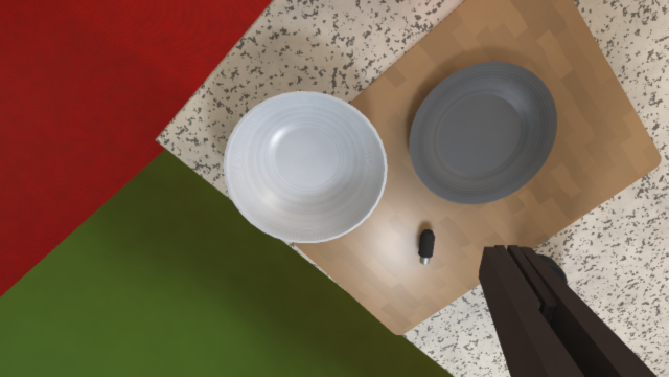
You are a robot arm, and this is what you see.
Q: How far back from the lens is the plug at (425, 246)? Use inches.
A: about 20.5 inches
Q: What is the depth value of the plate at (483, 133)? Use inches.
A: about 18.6 inches
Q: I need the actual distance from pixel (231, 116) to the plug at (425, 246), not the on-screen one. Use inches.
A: about 11.6 inches
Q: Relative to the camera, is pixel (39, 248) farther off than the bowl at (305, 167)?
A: yep
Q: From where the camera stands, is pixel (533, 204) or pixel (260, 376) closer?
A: pixel (533, 204)
